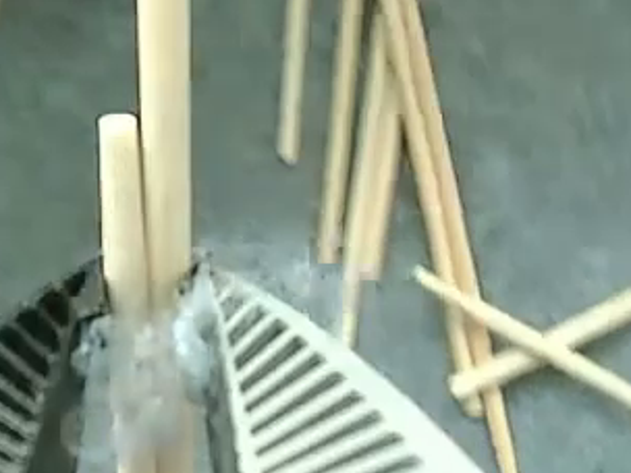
depth of point x=580, y=330
Use a full sentence. From the viewpoint of this photo, point x=580, y=330 is 29.6 cm away.
Point x=25, y=179 — depth? Tell me briefly. The depth at point x=25, y=179 is 29.3 cm.
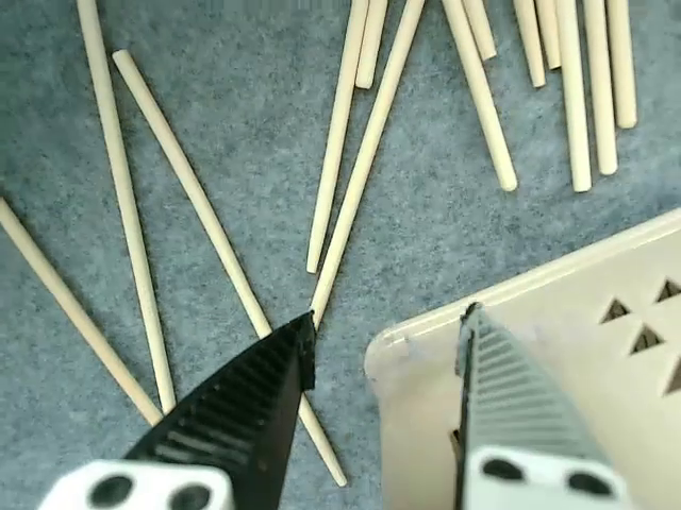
depth of point x=68, y=140
Use a full sentence. From the viewpoint of this photo, point x=68, y=140 is 16.2 cm away.
Point x=127, y=73 — depth? Tell me briefly. The depth at point x=127, y=73 is 15.3 cm.
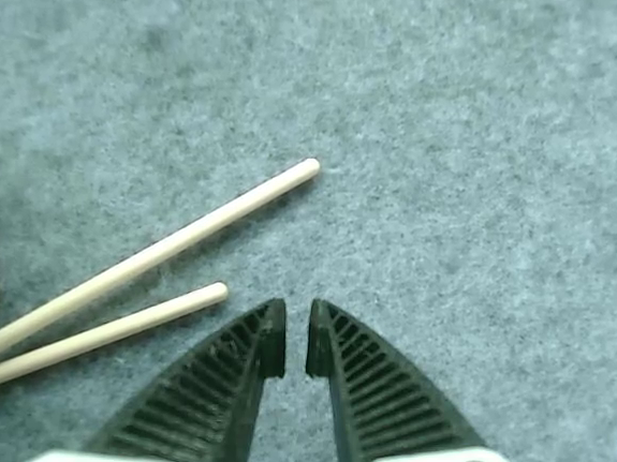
depth of point x=105, y=397
Use a full sentence. From the viewpoint of this photo, point x=105, y=397 is 20.9 cm away.
Point x=231, y=118 — depth? Tell me briefly. The depth at point x=231, y=118 is 22.6 cm.
